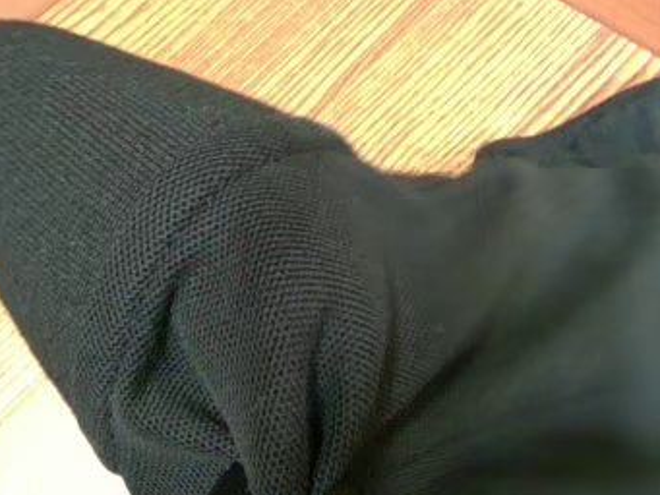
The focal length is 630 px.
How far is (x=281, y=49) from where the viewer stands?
0.339 m

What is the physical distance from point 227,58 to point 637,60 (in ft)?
0.688

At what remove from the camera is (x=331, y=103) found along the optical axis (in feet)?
1.066

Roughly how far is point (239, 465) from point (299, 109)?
0.843ft

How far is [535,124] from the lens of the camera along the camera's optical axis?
316 millimetres

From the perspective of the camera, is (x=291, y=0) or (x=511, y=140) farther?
(x=291, y=0)

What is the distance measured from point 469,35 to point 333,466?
29.6 cm

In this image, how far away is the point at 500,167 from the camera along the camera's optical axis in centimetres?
29.8

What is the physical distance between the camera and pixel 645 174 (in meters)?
0.301

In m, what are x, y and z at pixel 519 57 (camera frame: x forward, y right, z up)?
(0.331, 0.096, 0.097)

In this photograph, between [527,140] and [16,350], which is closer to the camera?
[16,350]

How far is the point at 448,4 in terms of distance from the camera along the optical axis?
345mm

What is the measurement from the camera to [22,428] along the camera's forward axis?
268 millimetres

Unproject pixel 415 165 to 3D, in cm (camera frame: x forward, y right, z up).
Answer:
(30.9, 4.0, 4.0)

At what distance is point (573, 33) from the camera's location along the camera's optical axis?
0.335m

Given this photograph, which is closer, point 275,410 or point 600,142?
point 275,410

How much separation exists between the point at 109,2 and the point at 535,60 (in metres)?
0.237

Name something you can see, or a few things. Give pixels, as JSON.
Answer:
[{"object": "black shirt", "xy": [446, 269]}]
